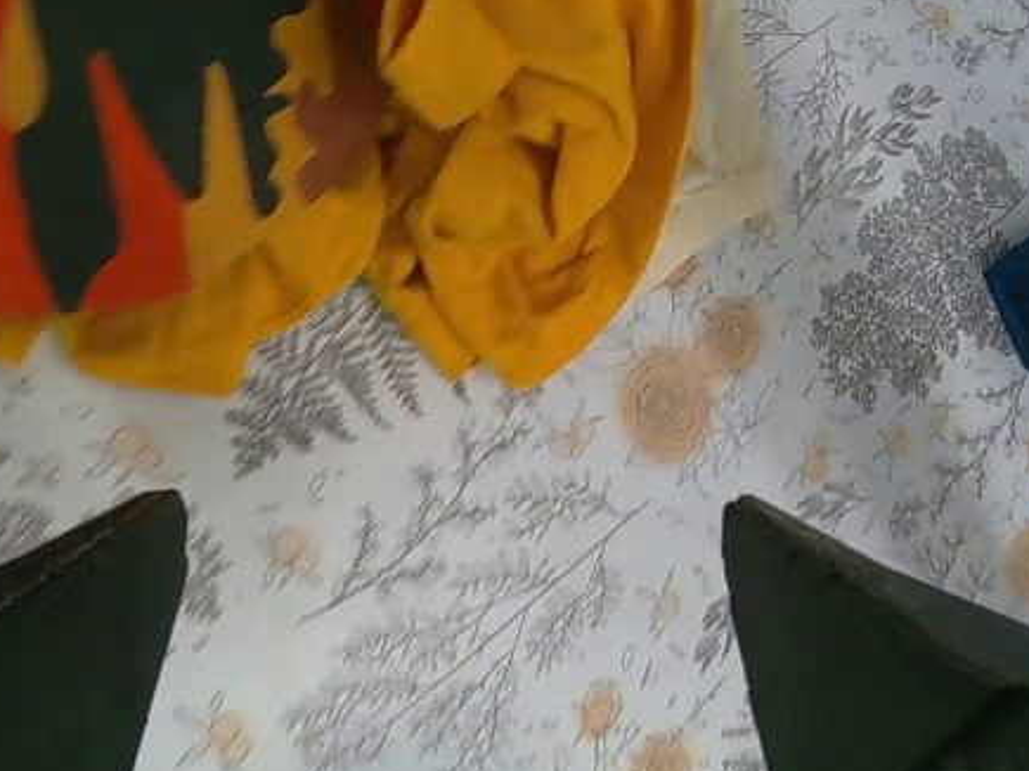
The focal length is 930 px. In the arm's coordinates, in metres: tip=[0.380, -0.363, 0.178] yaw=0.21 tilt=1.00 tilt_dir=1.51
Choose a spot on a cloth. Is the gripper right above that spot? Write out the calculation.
Cloth: pixel (74, 93)
Spot straight below the gripper: (259, 488)
Offset right in the image ≈ -0.060 m
Offset up in the image ≈ 0.091 m
Image right, in the arm's axes = (cos(yaw), sin(yaw)) = (cos(0.21), sin(0.21)) = (0.978, 0.208)
Image up, in the arm's axes = (-sin(yaw), cos(yaw)) = (-0.208, 0.978)
Move = offset right * image right + offset up * image up = -0.060 * (0.978, 0.208) + 0.091 * (-0.208, 0.978) = (-0.078, 0.077) m
Goal = tip + move = (0.380, -0.363) + (-0.078, 0.077) = (0.302, -0.286) m
Length of the move = sqrt((-0.078)^2 + 0.077^2) = 0.110 m
Lined up (within 0.02 m)? 0.110 >= 0.02, so no
